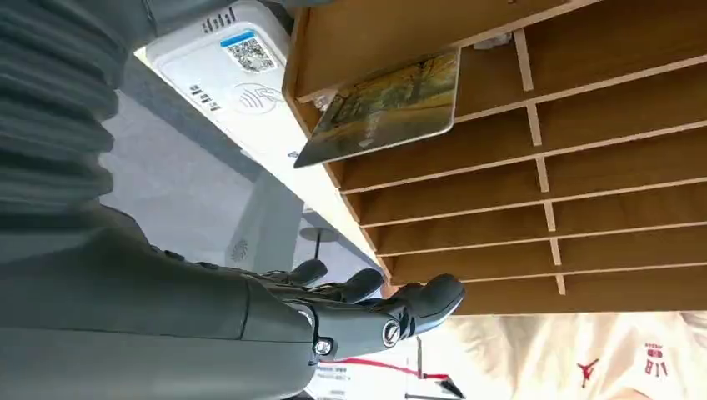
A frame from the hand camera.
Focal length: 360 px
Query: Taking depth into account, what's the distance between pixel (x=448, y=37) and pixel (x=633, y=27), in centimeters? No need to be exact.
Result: 7
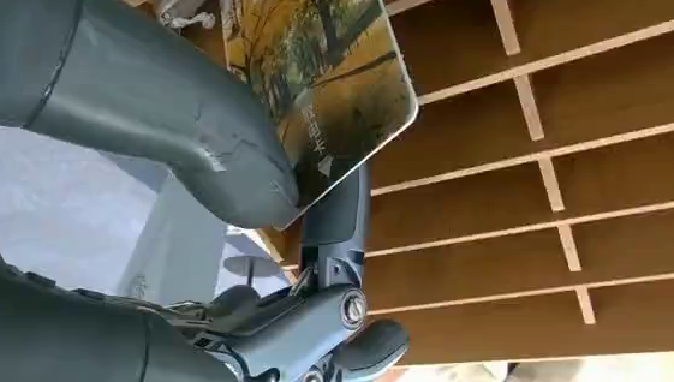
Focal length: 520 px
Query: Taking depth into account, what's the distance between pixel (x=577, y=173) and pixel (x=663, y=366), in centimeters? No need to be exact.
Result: 77
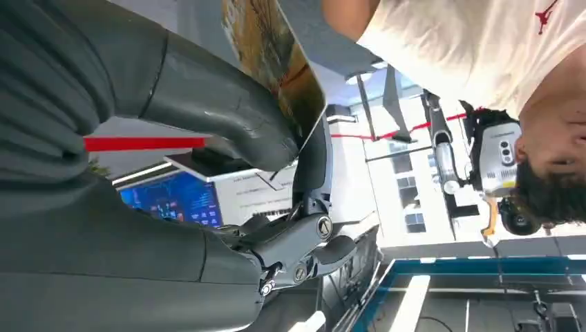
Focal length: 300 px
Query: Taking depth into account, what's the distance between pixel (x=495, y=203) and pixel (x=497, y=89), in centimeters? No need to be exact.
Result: 123
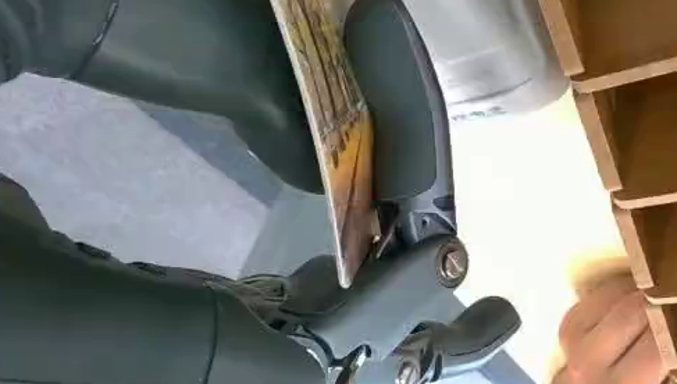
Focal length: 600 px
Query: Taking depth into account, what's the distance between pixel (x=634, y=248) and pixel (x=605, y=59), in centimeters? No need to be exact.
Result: 4
